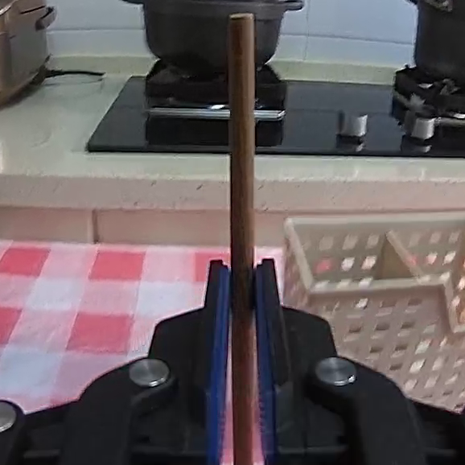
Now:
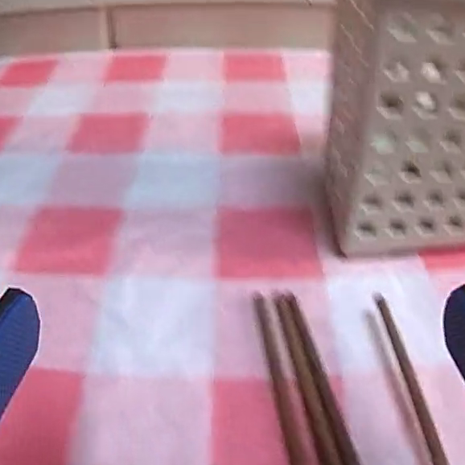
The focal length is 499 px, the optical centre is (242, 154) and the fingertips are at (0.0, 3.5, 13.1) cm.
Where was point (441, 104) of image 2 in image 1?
[360, 354]
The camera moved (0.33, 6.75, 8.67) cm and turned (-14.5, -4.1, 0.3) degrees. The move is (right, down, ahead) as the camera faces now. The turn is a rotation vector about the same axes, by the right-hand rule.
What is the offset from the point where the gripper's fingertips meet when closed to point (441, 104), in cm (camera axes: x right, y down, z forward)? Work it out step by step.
In image 1: (360, 354)
Lens distortion: too large to triangulate
Depth by eye: about 20.6 cm
Right of the camera: about 8.7 cm
Down from the camera: about -2.2 cm
From the fingertips = (right, down, depth) - fingertips = (8.7, -2.2, 20.6) - (0.0, 3.5, 13.1) = (8.7, -5.7, 7.5) cm
Would the fingertips close on that exact spot? no
